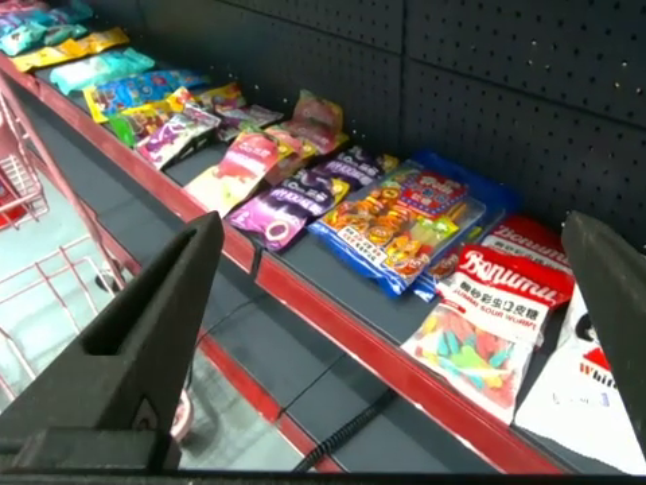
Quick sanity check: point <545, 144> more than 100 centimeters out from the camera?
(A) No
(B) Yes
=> (A) No
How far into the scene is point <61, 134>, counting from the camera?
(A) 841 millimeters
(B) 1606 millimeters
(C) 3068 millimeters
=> (B) 1606 millimeters
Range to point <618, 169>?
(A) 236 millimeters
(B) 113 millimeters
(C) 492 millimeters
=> (C) 492 millimeters
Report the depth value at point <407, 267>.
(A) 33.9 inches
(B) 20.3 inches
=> (B) 20.3 inches
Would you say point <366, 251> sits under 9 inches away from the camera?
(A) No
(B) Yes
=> (A) No
